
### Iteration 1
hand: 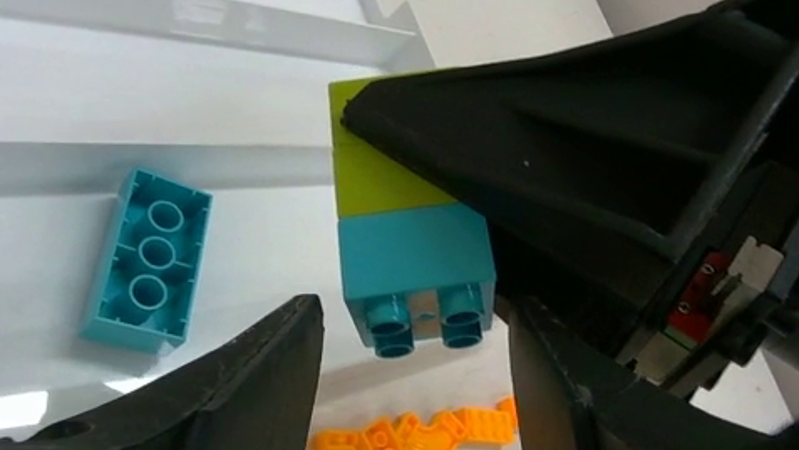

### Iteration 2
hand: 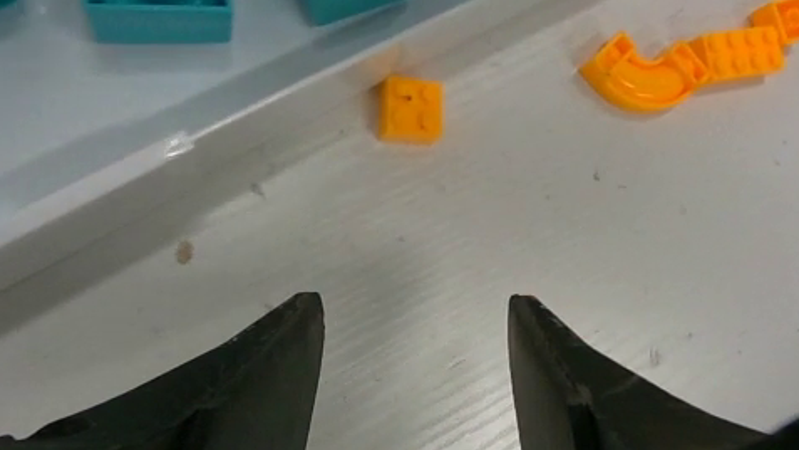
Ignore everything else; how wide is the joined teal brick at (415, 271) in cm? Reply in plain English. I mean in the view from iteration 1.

From the image, the width of the joined teal brick at (415, 271) is estimated at 3.2 cm.

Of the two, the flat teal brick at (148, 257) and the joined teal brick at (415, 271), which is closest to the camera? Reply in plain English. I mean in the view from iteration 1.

Of the two, the flat teal brick at (148, 257) and the joined teal brick at (415, 271), the one nearest the camera is the joined teal brick.

